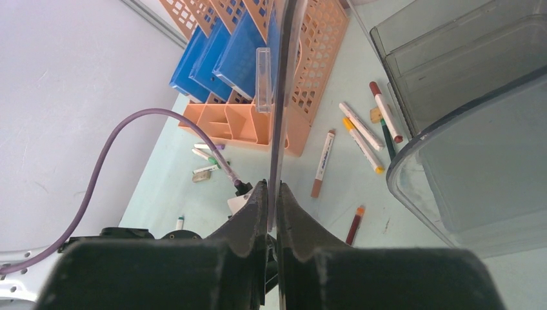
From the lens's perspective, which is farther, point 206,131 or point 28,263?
point 206,131

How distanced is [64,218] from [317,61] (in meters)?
0.856

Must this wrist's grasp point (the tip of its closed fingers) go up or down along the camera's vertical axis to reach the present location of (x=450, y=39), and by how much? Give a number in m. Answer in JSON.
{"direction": "up", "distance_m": 0.151}

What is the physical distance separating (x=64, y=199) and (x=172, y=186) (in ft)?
1.173

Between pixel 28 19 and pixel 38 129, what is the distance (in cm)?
28.4

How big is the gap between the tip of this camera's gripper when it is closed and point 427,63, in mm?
289

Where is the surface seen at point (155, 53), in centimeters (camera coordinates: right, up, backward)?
(-41.9, 35.3, -96.4)

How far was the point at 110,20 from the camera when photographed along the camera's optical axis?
849 millimetres

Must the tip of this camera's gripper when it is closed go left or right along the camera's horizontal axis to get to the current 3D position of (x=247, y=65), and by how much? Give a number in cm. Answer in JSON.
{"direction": "left", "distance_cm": 5.4}

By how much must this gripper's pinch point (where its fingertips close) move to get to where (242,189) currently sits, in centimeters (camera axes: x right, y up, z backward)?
(-4.0, -2.7, -20.4)

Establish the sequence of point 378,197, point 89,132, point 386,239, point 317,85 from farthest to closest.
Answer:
1. point 89,132
2. point 317,85
3. point 378,197
4. point 386,239

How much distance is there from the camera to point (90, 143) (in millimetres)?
851

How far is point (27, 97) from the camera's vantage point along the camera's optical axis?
73.2 centimetres

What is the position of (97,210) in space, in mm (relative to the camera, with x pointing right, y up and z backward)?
(-575, -178, -891)

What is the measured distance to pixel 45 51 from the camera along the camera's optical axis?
74.7cm

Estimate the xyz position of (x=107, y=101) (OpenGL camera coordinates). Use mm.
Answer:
(-533, 171, -873)

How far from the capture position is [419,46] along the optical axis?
12.73 inches

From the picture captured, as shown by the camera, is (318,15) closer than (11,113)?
Yes

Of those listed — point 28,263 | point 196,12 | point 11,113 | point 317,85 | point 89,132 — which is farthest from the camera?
point 89,132

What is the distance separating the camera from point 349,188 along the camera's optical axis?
0.439 metres

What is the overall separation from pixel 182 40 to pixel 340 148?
80.3 cm

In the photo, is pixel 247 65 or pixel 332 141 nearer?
pixel 332 141

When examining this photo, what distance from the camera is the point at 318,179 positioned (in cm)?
47.3

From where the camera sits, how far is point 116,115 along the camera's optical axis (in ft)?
2.942

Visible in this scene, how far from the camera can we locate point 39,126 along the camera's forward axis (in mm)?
757

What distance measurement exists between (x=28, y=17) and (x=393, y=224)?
38.52 inches

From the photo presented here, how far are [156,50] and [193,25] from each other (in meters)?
0.412
